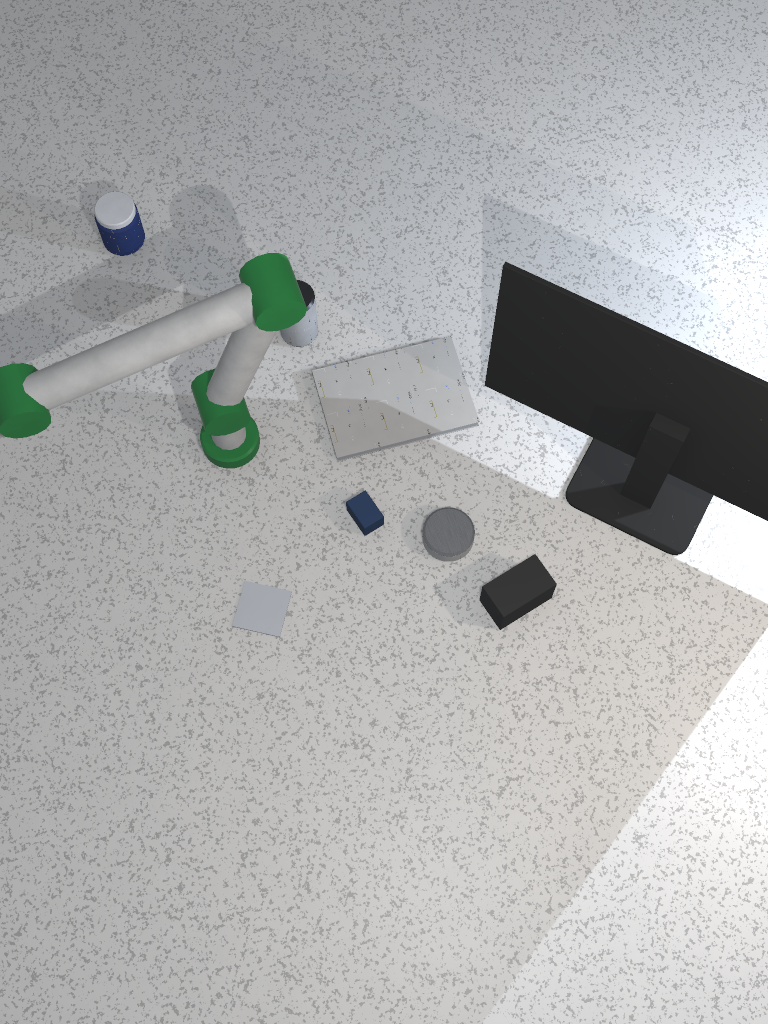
Would point (90, 841) be more than 500 centimetres from the camera in this shot? -> no
Looking at this photo, what's the depth of the tile seen at (262, 609)? -> Depth: 218 centimetres.
What distance is the block seen at (517, 591) from the camera at? -> It's roughly 212 centimetres from the lens.
What distance separates point (254, 230) from the camera? -> About 244 centimetres from the camera.
Estimate how far from the lens the jar seen at (119, 223) is. -> Its depth is about 233 centimetres.
Compute the depth of point (370, 421) in camera coordinates. -> It's about 229 centimetres away.
At what distance from the camera does point (584, 422) appear? -> Close to 215 centimetres.
